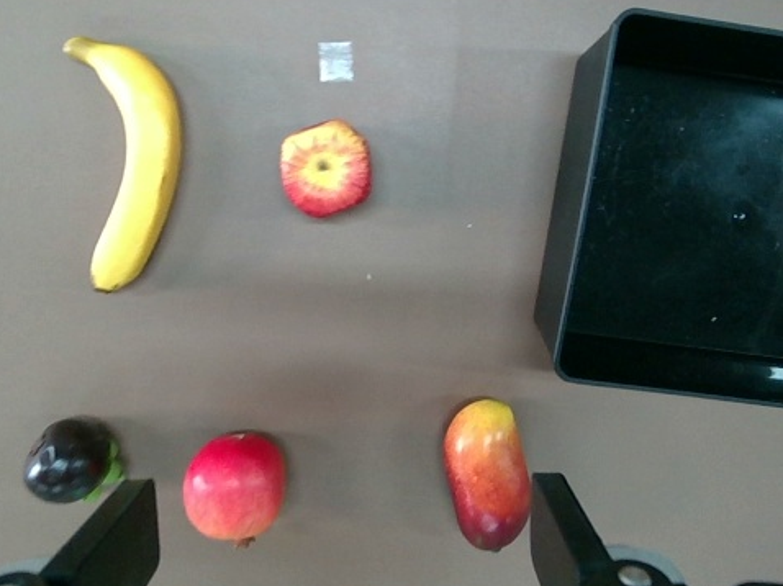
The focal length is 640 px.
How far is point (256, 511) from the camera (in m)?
0.467
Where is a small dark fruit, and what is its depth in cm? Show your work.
Pixel: (67, 460)
Endpoints: (73, 418), (73, 501)
Apparent size = 501 - 418 = 83 px
True size ≈ 6.2 cm
Distance from the camera = focal length * true size / apparent size = 640 * 6.2 / 83 = 47.8 cm
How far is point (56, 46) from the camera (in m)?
0.478
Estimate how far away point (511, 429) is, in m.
0.490
